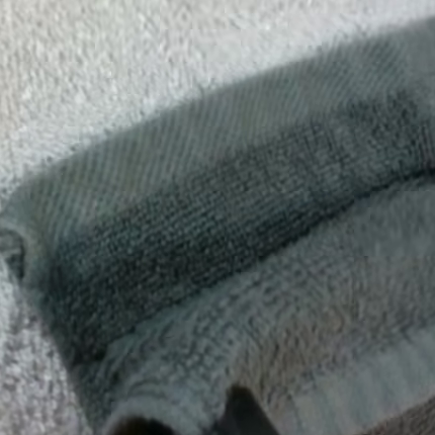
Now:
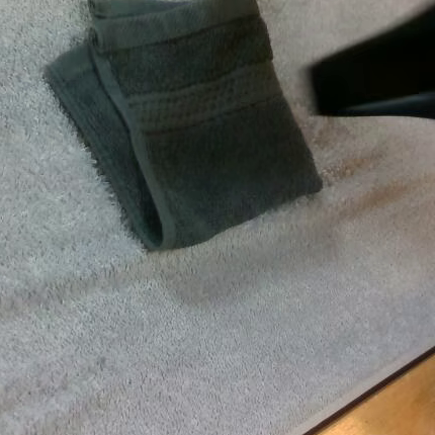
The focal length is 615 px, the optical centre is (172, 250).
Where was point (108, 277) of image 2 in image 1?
out of view
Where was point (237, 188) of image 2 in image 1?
out of view
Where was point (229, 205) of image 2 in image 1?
out of view
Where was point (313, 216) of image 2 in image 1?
out of view
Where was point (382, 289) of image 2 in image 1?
out of view
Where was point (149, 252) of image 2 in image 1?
out of view
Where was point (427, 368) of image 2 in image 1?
out of view
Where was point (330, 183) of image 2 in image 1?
out of view
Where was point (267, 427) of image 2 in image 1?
out of view
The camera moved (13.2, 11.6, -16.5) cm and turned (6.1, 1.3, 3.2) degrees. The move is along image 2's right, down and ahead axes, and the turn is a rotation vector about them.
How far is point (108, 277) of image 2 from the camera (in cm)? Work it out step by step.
Same point in image 1: out of view, so can't triangulate
Depth by eye ≈ 35.3 cm
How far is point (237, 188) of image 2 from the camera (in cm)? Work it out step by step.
Same point in image 1: out of view, so can't triangulate
Depth by eye ≈ 40.9 cm
